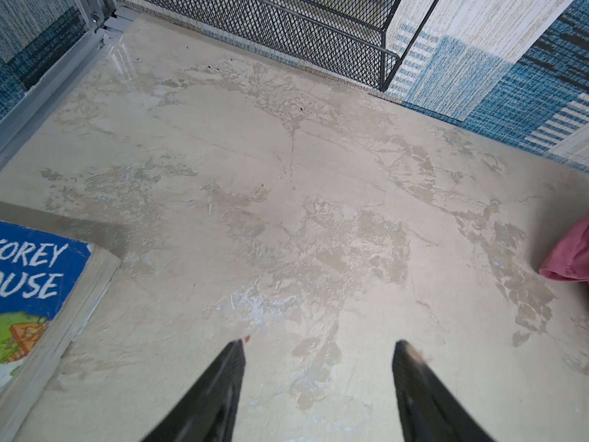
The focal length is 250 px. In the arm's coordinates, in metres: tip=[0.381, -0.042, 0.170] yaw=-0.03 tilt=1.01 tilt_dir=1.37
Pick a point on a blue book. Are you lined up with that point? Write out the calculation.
Blue book: at (45, 275)
Going straight down, the gripper lands at: (271, 363)
Offset right in the image ≈ -0.170 m
Offset up in the image ≈ 0.051 m
Image right, in the arm's axes = (cos(yaw), sin(yaw)) = (cos(-0.03), sin(-0.03)) = (1.000, -0.030)
Image up, in the arm's axes = (-sin(yaw), cos(yaw)) = (0.030, 1.000)
Move = offset right * image right + offset up * image up = -0.170 * (1.000, -0.030) + 0.051 * (0.030, 1.000) = (-0.168, 0.056) m
Goal = tip + move = (0.381, -0.042) + (-0.168, 0.056) = (0.213, 0.014) m
Distance to move = sqrt((-0.168)^2 + 0.056^2) = 0.177 m
Lined up (within 0.02 m)? 0.177 >= 0.02, so no
